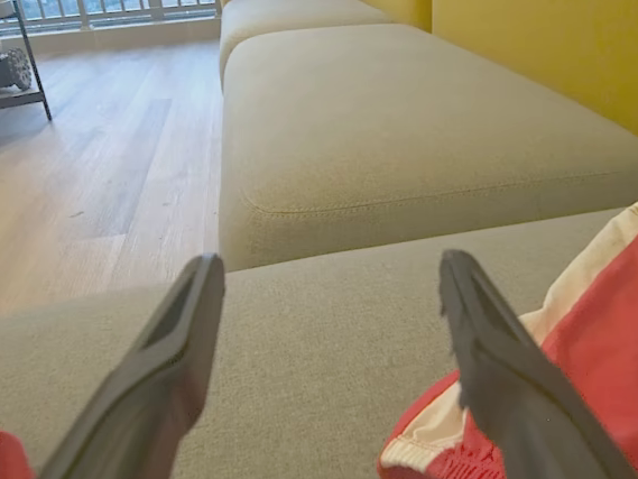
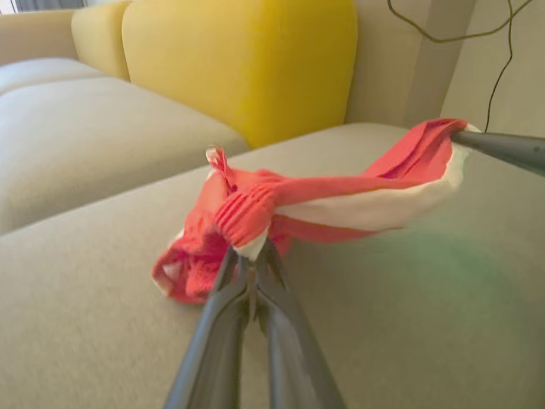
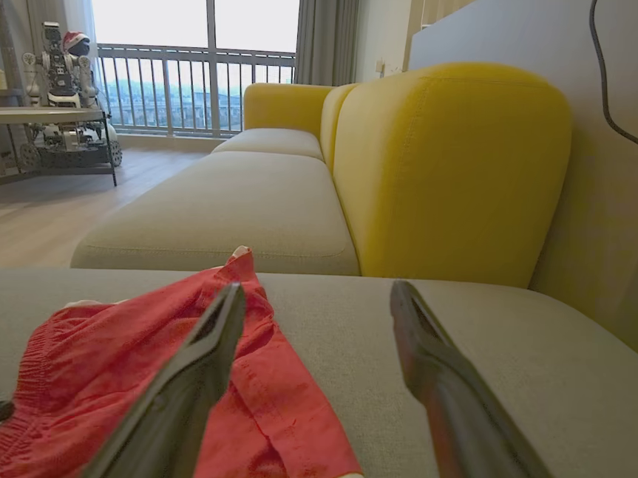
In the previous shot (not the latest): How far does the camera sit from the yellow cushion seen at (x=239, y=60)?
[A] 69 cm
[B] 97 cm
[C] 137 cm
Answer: A
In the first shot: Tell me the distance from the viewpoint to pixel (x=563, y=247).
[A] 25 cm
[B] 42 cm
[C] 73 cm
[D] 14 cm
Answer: B
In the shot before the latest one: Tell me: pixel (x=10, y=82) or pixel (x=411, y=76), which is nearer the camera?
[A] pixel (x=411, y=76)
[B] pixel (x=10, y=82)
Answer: A
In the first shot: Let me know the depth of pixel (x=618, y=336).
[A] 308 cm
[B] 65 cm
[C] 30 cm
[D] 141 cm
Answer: C
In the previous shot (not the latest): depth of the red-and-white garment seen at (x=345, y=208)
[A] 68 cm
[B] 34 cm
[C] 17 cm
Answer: C
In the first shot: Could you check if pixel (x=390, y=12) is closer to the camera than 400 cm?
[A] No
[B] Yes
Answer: B
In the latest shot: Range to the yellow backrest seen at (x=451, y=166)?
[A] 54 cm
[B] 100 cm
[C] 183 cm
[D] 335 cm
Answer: A
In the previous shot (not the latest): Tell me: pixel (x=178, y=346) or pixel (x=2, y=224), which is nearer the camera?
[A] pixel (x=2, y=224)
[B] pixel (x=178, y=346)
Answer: B
